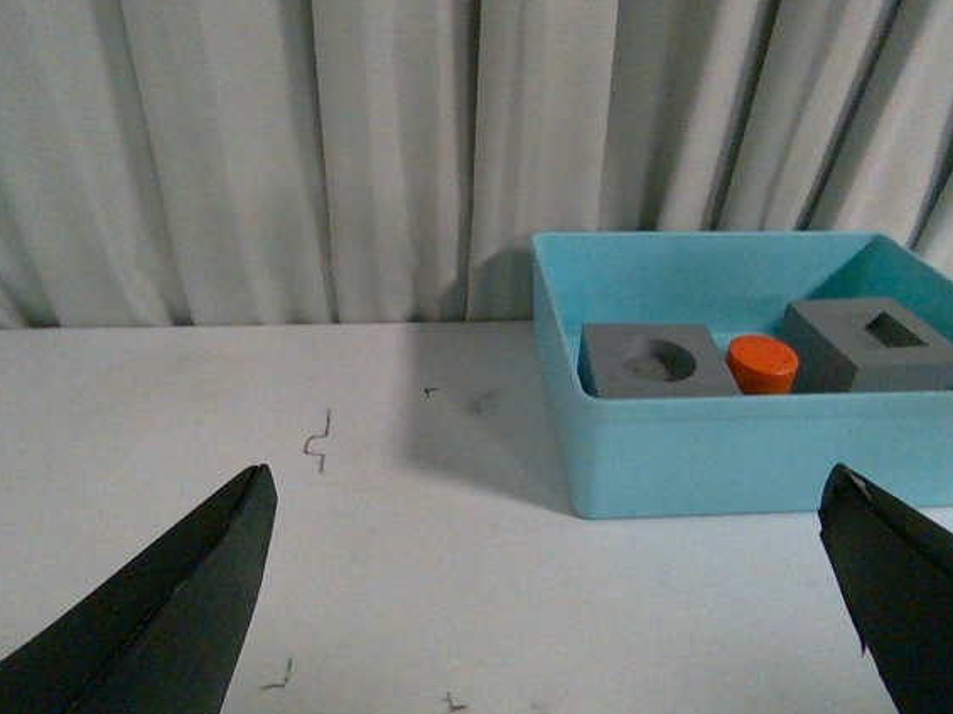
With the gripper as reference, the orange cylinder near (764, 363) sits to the right.
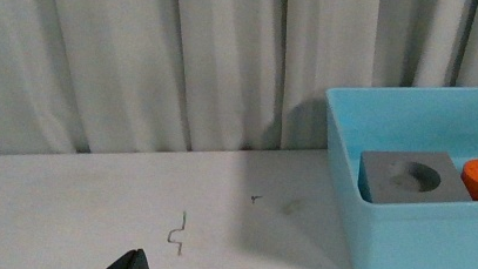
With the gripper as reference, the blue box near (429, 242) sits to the right.
